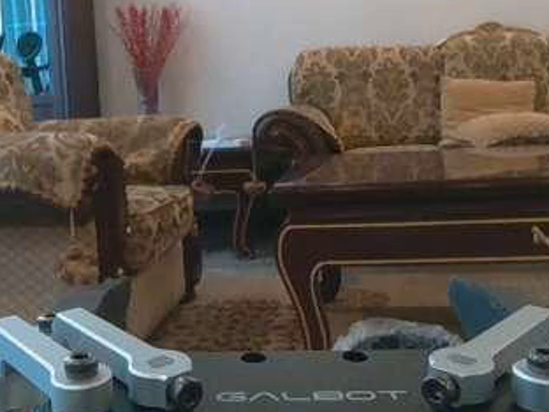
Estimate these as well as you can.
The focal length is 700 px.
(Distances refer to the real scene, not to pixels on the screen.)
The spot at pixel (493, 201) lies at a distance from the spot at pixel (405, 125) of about 6ft.
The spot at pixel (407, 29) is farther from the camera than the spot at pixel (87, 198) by 7ft.
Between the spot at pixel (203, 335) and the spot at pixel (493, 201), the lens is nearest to the spot at pixel (493, 201).
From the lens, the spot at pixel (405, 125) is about 11ft away.
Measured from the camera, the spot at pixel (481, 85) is 11ft away.
